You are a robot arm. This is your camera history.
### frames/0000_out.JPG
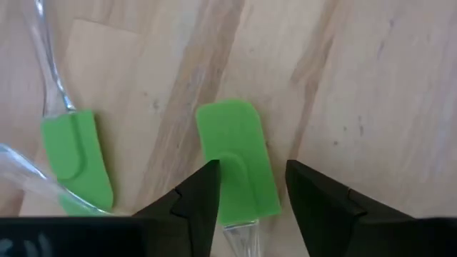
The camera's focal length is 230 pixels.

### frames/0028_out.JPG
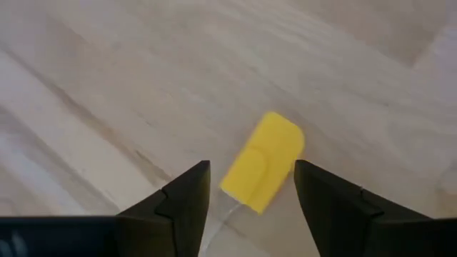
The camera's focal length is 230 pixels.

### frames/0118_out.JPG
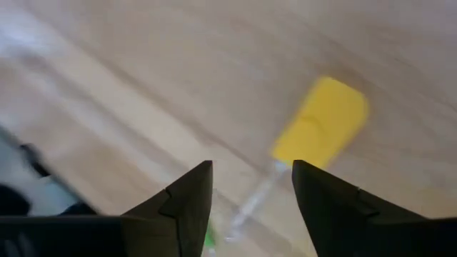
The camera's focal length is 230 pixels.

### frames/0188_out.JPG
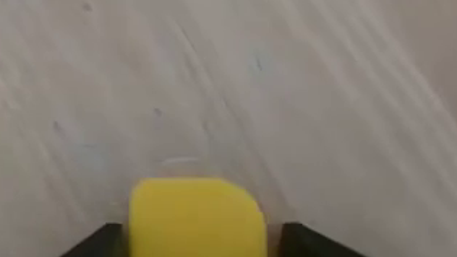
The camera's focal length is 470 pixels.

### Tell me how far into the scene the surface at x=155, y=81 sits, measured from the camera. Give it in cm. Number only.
10.4

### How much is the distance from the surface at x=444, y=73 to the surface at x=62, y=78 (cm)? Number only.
8.6

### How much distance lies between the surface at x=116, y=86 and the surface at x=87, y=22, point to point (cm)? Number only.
1.5

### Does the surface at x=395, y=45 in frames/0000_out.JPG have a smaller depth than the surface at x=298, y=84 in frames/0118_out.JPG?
yes

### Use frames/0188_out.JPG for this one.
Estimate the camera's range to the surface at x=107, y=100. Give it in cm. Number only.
10.2

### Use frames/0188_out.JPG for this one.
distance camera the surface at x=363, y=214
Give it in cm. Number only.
11.0

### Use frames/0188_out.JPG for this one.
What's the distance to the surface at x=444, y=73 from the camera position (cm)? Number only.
11.6

